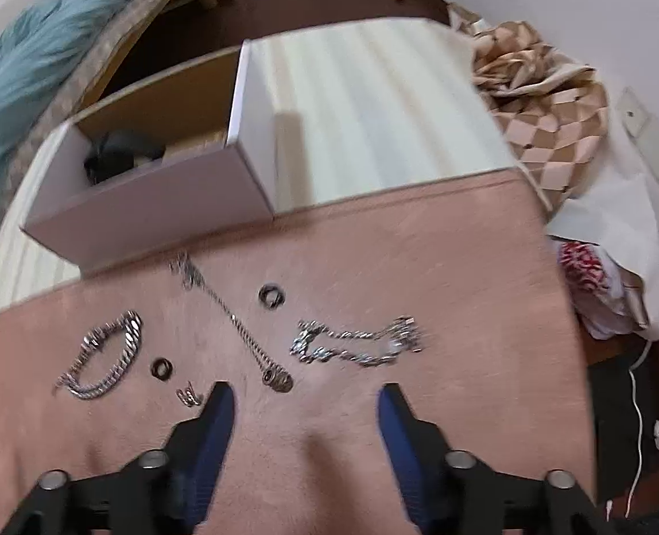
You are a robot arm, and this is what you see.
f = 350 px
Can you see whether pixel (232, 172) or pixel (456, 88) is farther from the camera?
pixel (456, 88)
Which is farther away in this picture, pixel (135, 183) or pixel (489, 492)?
pixel (135, 183)
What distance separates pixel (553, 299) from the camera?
approx. 171mm
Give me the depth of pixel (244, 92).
approx. 184mm
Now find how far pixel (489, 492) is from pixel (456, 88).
approx. 295mm
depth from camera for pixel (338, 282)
approx. 197mm
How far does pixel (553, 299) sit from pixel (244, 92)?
approx. 210mm
